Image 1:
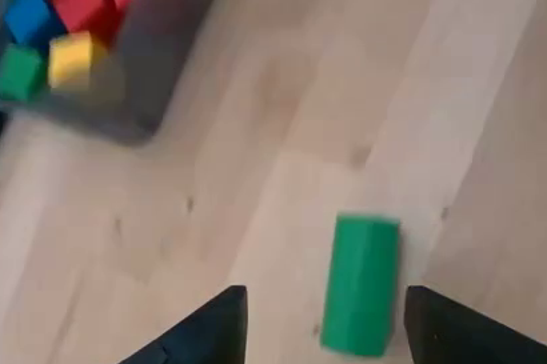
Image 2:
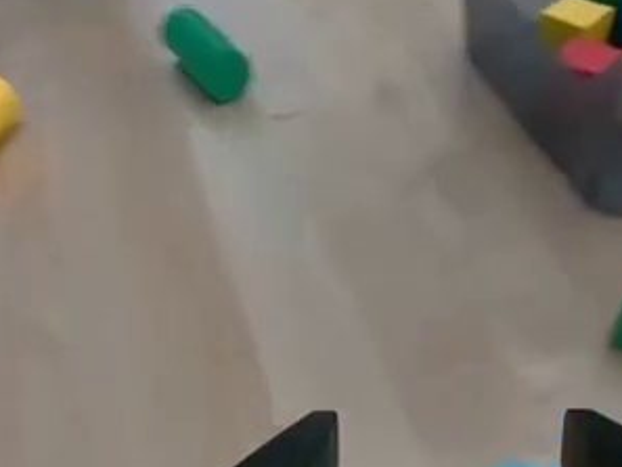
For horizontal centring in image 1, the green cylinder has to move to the left.
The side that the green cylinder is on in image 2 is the left.
